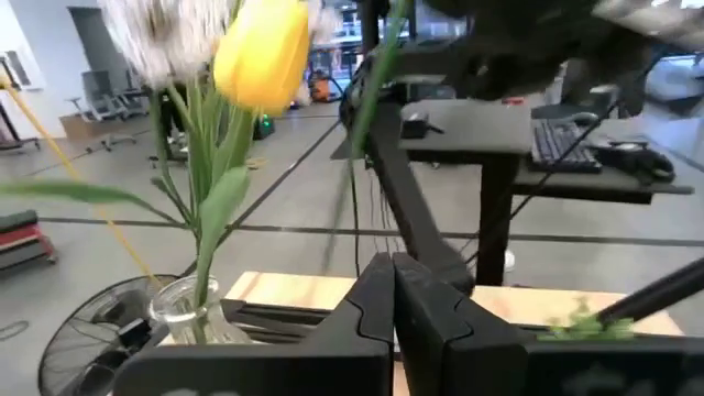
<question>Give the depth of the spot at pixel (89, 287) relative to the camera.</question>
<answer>~2.15 meters</answer>
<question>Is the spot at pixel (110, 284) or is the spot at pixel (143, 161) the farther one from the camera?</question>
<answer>The spot at pixel (143, 161)</answer>
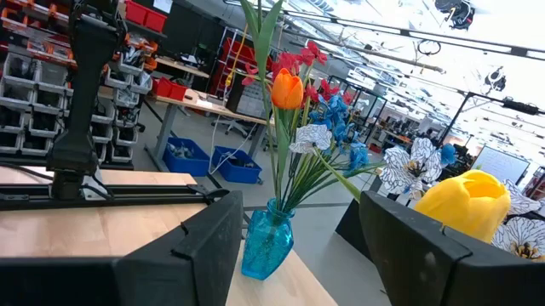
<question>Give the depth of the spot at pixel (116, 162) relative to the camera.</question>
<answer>~2.21 meters</answer>
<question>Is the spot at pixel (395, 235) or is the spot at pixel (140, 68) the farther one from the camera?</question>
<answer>The spot at pixel (140, 68)</answer>
